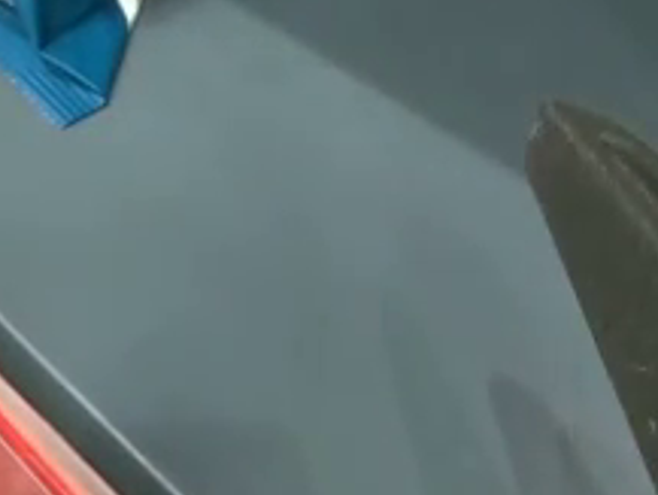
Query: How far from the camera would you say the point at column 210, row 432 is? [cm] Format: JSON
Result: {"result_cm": 20.7}
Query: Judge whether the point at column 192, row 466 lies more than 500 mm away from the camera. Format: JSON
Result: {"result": false}
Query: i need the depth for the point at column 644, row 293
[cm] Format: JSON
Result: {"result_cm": 11.1}
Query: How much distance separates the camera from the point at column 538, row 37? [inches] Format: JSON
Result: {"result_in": 12.2}
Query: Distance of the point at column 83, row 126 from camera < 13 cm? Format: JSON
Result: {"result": false}
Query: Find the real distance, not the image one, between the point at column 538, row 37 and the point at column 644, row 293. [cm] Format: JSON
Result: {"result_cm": 21.1}
